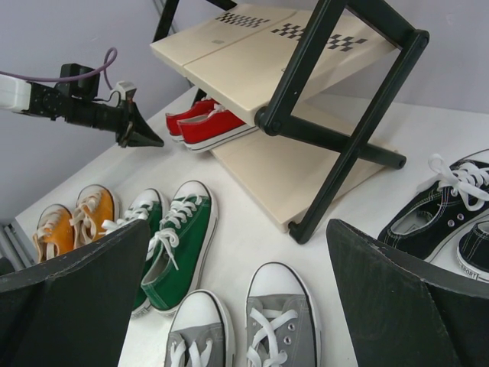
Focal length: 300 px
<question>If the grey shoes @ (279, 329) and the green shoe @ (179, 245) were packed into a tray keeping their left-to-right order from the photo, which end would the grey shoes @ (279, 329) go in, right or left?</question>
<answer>right</answer>
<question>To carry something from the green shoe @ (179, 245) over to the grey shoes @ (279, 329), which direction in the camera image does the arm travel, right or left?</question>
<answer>right</answer>
